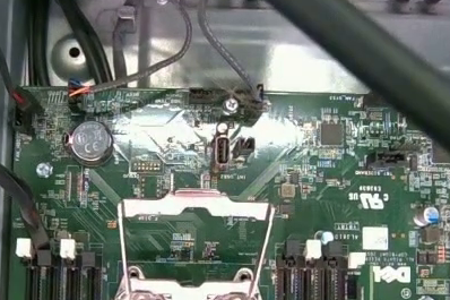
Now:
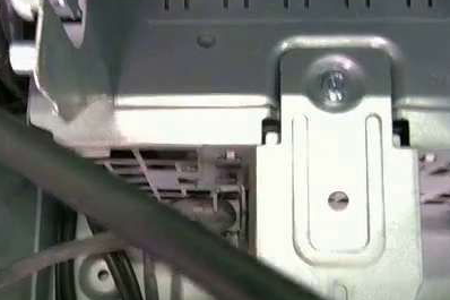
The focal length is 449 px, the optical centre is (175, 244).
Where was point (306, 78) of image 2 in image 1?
out of view
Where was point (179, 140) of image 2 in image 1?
out of view
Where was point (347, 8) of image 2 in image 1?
out of view
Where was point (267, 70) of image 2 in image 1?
out of view
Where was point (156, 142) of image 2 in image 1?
out of view
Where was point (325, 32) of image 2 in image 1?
out of view
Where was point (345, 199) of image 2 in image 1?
out of view
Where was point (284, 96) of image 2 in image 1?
out of view
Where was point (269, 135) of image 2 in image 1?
out of view
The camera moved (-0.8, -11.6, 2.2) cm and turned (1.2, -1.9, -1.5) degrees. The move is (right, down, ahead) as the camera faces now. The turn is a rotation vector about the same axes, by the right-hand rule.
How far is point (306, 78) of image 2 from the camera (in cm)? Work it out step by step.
In image 1: out of view, so can't triangulate
Depth ≈ 13.1 cm
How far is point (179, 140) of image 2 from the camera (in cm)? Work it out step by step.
In image 1: out of view, so can't triangulate
Depth ≈ 13.2 cm
